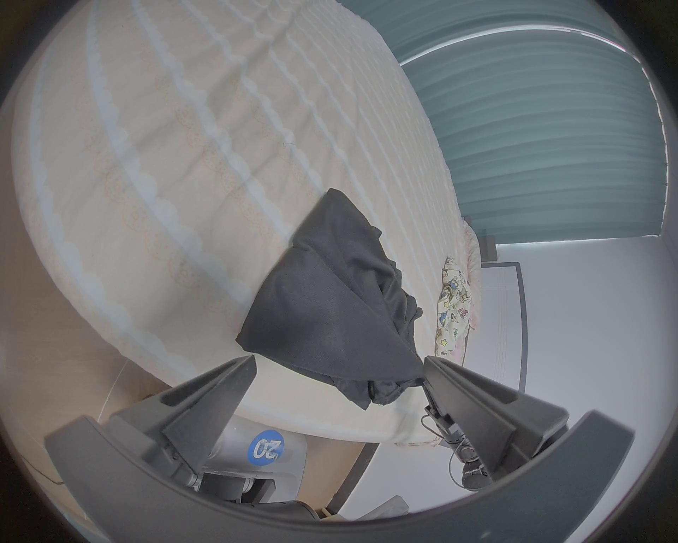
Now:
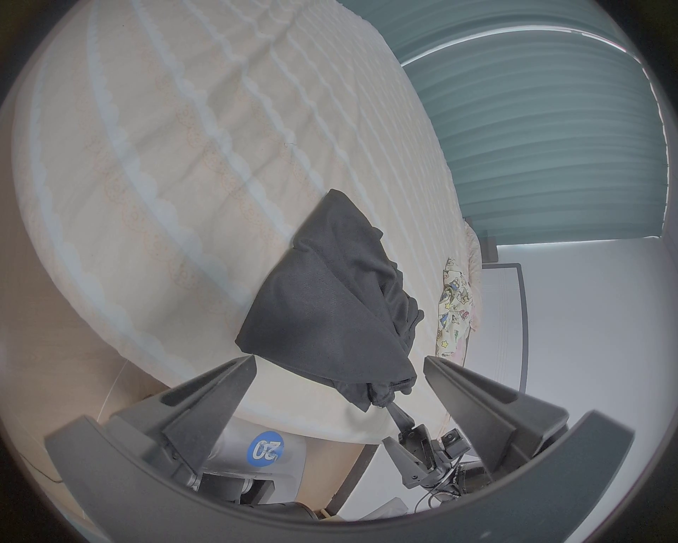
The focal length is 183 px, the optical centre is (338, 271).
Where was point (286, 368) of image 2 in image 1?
[286, 366]
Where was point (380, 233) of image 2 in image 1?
[379, 232]
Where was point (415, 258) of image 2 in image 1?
[413, 256]
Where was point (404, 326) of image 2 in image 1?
[403, 324]
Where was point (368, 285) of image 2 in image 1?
[367, 283]
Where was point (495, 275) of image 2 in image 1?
[494, 273]
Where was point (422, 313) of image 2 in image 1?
[420, 311]
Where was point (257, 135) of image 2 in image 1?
[257, 135]
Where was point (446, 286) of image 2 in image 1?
[445, 285]
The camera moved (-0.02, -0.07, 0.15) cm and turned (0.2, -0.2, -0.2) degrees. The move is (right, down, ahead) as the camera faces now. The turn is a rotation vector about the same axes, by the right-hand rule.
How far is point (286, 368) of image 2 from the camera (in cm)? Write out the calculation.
Match in image 1: (286, 366)
Lens distortion: too large to triangulate
Estimated depth: about 16.0 cm
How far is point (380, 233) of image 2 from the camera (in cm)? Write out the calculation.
Match in image 1: (379, 232)
Lens distortion: small
Corrected for the turn = (379, 232) rotated by (-0.2, 0.2, 0.2) degrees = (380, 233)
Disparity in x = 380 - 380 = 0 px, too small to triangulate
Estimated depth: about 25.2 cm
